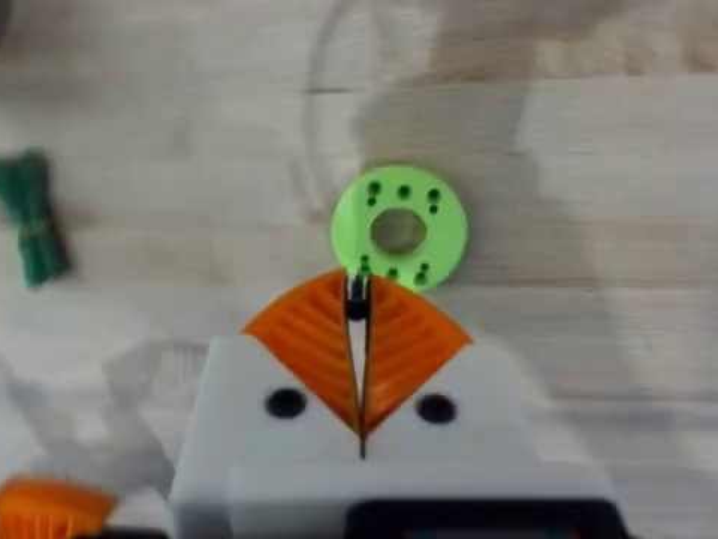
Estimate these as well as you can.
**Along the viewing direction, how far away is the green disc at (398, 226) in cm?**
around 37.6 cm

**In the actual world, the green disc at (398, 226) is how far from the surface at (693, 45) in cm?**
around 20.6 cm

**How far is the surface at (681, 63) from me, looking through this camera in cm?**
around 32.9 cm

